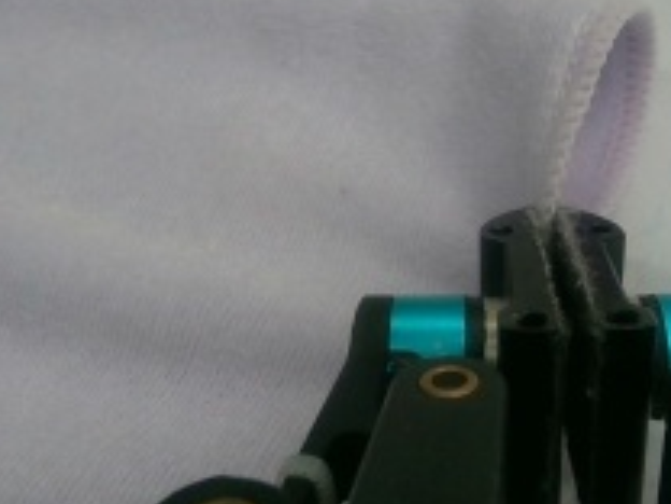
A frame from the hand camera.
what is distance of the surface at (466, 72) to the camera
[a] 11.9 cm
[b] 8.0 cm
a
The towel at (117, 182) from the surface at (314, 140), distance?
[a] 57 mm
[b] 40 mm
b
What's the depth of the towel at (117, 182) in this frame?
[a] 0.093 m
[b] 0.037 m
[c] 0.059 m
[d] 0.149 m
d
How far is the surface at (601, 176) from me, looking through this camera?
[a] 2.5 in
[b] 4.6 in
b
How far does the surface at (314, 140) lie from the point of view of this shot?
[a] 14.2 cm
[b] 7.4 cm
a
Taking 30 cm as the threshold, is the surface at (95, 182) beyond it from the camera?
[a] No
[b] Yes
a
